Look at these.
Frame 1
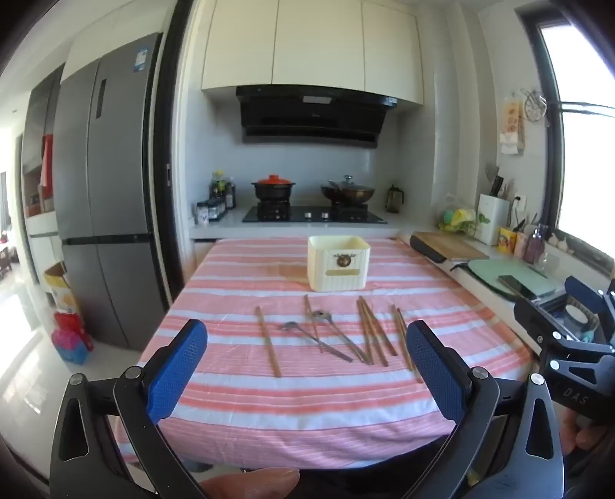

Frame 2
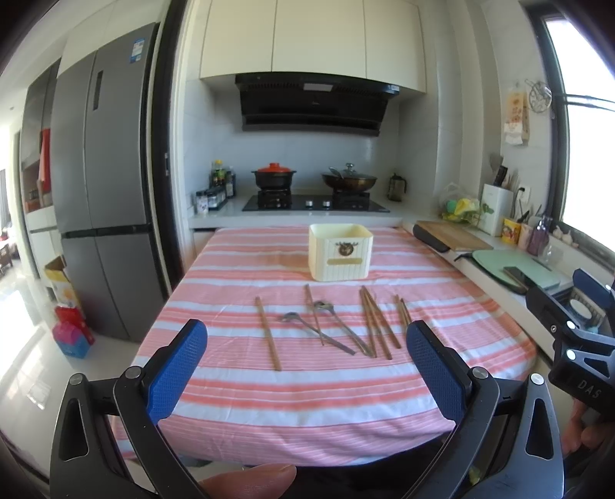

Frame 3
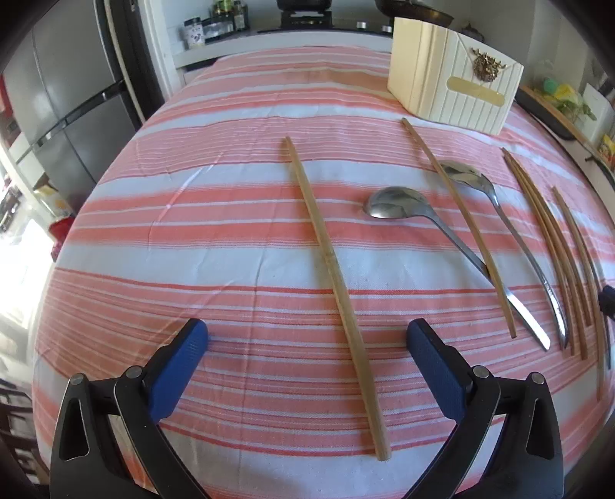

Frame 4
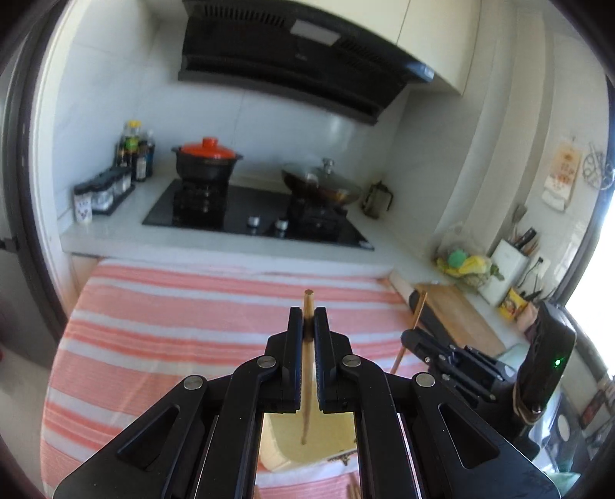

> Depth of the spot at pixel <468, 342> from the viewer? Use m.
Roughly 0.474 metres from the viewpoint.
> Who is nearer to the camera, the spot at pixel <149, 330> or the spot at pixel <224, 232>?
The spot at pixel <149, 330> sits closer.
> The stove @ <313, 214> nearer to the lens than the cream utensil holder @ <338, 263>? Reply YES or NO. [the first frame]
NO
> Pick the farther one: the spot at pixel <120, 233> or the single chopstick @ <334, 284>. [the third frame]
The spot at pixel <120, 233> sits farther back.
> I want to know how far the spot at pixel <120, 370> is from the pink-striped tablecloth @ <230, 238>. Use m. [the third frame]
I get 0.108 metres.
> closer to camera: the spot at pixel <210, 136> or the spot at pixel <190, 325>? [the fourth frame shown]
The spot at pixel <190, 325>, by the look of it.
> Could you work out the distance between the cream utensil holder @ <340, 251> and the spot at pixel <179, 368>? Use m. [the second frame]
0.549 metres or so.
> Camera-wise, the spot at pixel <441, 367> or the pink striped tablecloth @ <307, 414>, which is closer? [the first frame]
Looks like the spot at pixel <441, 367>.
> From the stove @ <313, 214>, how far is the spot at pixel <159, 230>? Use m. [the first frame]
I'd say 0.803 metres.
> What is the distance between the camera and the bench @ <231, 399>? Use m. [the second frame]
Maybe 0.294 metres.
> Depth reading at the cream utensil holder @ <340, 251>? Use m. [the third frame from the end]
0.606 metres from the camera.
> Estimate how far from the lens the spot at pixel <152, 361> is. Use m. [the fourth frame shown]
Looks like 0.310 metres.
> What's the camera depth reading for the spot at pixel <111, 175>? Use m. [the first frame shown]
Close to 0.819 metres.
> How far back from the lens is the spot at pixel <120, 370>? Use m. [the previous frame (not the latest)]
Somewhere near 0.092 metres.
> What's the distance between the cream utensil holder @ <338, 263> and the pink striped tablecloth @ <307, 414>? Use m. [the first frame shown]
0.401 metres or so.
